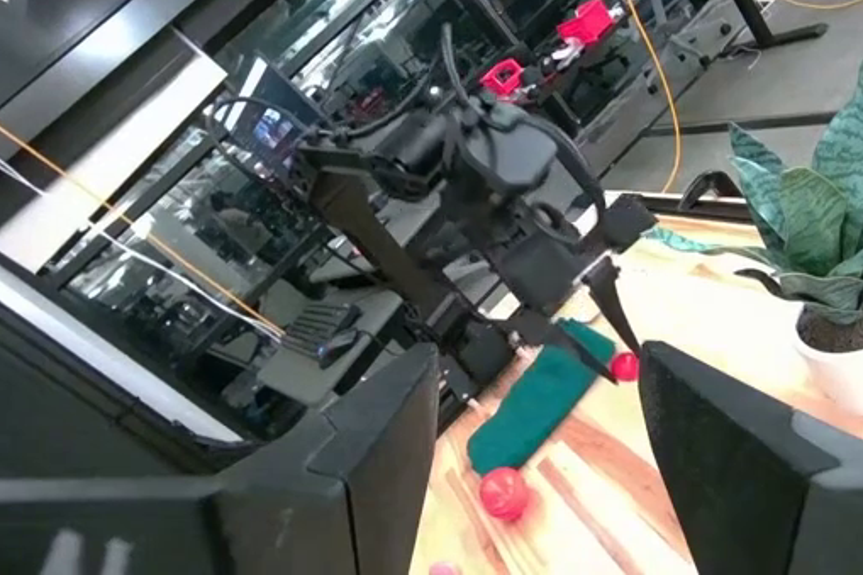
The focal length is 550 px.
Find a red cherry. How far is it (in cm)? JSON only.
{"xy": [504, 491], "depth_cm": 59.3}
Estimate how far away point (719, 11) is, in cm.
375.6
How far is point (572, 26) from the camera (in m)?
2.522
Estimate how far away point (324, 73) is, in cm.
356.9
